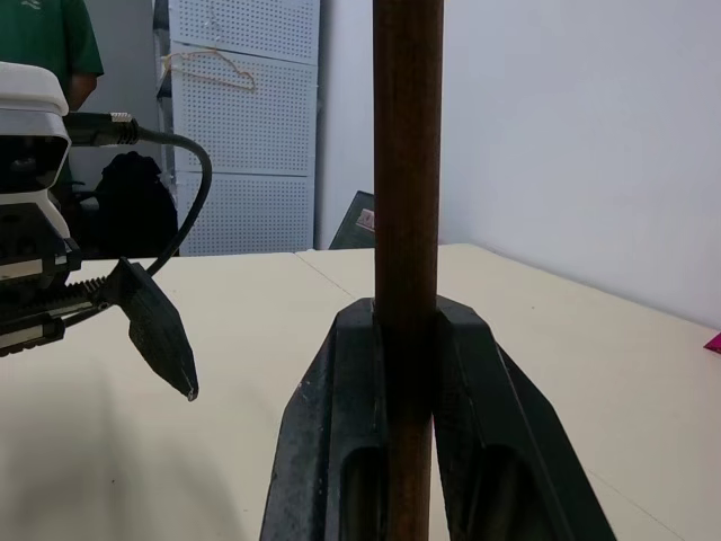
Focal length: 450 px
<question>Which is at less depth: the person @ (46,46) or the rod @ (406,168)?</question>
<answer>The rod.</answer>
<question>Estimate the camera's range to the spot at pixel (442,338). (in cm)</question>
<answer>8.1 centimeters.</answer>
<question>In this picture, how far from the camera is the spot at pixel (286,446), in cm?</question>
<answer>6.1 centimeters.</answer>
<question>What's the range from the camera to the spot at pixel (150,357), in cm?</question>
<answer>18.3 centimeters.</answer>
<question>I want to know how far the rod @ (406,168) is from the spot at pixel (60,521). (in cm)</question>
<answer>23.9 centimeters.</answer>
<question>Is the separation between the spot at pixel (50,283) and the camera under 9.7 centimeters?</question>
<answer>No.</answer>
